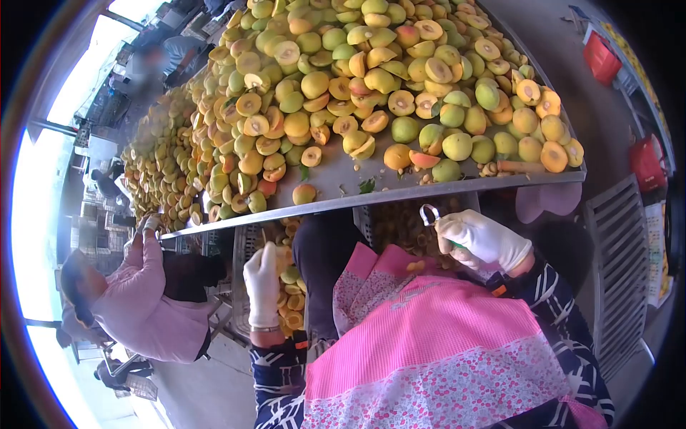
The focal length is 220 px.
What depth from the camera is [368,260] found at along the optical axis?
47.9cm

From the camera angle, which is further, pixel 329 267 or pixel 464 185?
pixel 329 267

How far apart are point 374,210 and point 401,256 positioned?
0.995 feet

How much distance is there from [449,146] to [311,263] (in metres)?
0.372

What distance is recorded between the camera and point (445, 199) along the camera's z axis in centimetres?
67.6

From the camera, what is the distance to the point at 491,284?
303 mm

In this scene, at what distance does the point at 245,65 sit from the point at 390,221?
0.654 m

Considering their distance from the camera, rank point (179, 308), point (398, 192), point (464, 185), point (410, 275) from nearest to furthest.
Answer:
point (464, 185) < point (398, 192) < point (410, 275) < point (179, 308)

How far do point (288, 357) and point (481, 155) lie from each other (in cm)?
55.8

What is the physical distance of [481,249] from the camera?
25.8 centimetres

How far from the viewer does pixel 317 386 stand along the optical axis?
203 millimetres

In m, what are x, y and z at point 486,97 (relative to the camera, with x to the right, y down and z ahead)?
(0.280, -0.264, 0.322)

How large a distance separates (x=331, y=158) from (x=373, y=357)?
18.10 inches

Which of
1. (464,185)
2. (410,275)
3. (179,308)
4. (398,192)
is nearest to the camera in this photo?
(464,185)

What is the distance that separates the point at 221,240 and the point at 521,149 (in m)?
1.214

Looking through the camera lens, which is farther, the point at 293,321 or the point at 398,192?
the point at 293,321

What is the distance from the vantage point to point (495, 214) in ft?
2.238

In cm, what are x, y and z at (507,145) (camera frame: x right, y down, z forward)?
(33.7, -17.3, 35.2)

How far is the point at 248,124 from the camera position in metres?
0.440

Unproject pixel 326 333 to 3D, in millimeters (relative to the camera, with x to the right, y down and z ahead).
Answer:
(-50, 243, 459)

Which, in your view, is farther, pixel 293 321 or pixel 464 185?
pixel 293 321

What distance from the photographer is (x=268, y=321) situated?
1.156 ft

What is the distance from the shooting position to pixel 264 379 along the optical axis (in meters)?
0.313
